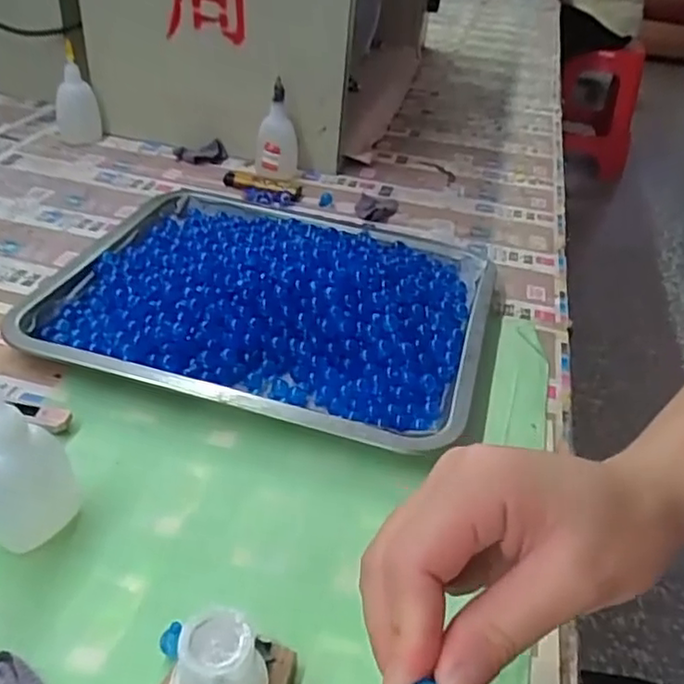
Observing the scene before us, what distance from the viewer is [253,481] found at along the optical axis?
367 millimetres

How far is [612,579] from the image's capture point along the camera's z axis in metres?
0.18

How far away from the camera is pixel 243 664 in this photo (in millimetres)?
240

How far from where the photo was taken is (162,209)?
59.6cm

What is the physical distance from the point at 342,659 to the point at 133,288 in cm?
29.4

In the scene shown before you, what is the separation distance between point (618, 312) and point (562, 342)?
1.48 meters

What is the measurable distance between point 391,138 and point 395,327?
47.6 centimetres

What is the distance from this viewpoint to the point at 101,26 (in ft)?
2.52

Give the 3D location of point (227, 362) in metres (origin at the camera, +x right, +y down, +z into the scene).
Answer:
(-0.075, 0.014, 0.431)

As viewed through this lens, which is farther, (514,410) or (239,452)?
(514,410)

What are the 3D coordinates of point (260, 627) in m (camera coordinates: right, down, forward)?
(-0.038, 0.132, 0.305)

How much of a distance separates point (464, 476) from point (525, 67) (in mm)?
1239

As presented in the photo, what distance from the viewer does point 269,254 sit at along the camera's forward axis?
1.581ft

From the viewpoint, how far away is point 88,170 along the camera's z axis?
702mm

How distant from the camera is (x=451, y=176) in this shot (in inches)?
30.10

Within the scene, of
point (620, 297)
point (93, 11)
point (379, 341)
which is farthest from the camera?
point (620, 297)

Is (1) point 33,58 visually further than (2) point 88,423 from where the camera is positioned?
Yes

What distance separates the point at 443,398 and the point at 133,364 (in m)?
0.20

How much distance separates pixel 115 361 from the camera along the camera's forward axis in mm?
412

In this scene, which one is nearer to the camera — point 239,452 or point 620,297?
point 239,452

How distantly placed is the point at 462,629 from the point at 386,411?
23.1 centimetres

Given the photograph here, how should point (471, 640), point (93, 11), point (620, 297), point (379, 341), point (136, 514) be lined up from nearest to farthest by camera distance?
1. point (471, 640)
2. point (136, 514)
3. point (379, 341)
4. point (93, 11)
5. point (620, 297)

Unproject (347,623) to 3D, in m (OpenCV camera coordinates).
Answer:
(0.002, 0.133, 0.310)
